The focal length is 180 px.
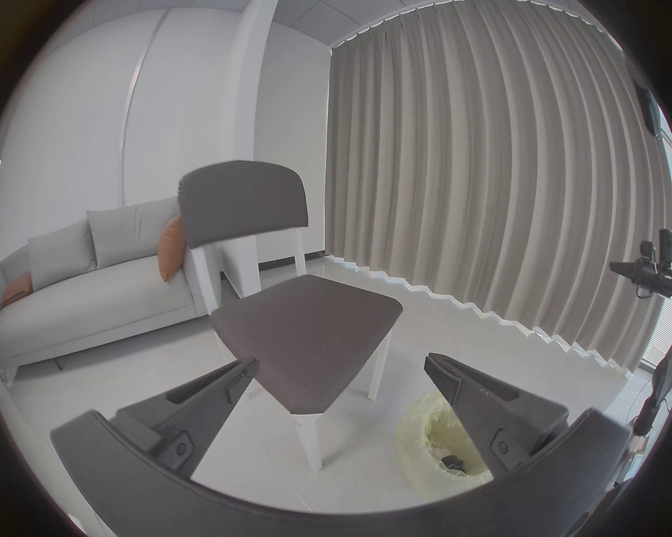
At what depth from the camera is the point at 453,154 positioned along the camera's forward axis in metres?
1.035

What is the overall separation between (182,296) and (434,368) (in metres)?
1.050

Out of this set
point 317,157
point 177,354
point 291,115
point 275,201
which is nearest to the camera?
point 275,201

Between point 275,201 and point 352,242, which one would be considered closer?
point 275,201

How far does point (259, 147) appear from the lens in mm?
1472

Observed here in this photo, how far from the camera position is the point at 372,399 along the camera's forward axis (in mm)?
609

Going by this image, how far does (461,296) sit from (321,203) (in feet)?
5.855

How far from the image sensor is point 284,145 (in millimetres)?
1627

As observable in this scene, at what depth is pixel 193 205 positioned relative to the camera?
1.075ft

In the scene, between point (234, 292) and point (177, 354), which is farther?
point (234, 292)

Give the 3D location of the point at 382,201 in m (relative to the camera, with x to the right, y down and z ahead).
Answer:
(0.428, -0.637, 1.608)

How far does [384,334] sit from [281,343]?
8.47 inches

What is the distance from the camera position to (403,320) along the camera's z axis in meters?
1.115

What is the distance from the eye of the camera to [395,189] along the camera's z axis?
1503 millimetres

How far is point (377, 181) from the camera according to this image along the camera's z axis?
1553mm

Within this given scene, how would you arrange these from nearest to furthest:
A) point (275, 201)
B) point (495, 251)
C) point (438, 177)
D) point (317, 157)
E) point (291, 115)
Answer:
point (275, 201)
point (495, 251)
point (438, 177)
point (291, 115)
point (317, 157)

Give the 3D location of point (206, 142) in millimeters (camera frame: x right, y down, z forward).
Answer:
(-1047, -1027, 1073)

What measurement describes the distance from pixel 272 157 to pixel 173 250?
1413 mm

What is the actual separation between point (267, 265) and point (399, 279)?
1.358 metres

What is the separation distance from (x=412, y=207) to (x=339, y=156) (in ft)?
3.404

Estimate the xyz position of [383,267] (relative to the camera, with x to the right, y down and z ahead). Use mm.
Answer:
(476, -18, 1824)

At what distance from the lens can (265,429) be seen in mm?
467

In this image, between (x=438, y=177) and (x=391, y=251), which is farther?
(x=391, y=251)
